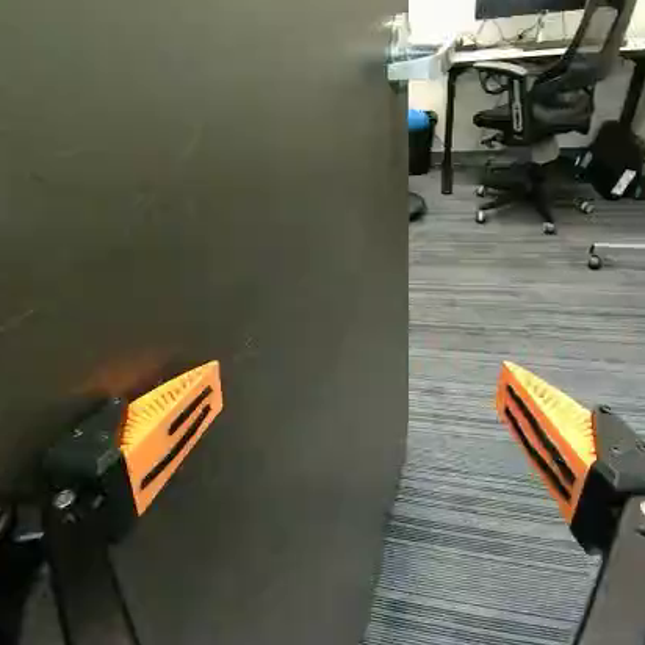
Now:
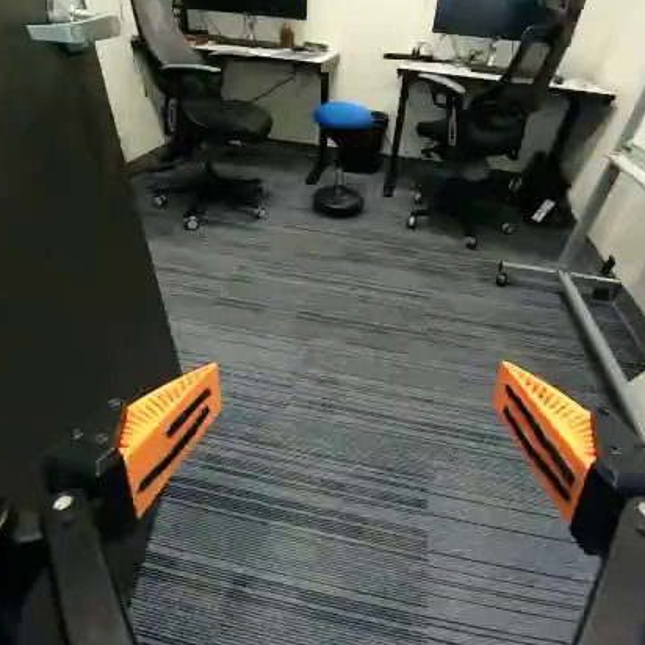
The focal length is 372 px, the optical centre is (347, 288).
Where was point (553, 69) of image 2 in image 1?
[623, 32]
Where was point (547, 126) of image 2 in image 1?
[613, 92]
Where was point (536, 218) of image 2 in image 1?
[616, 192]
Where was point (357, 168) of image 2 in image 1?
[416, 170]
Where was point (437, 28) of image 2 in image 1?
[480, 15]
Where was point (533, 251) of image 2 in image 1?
[620, 227]
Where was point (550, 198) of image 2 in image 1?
[629, 168]
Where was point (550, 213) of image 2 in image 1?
[631, 184]
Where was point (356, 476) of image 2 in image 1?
[486, 489]
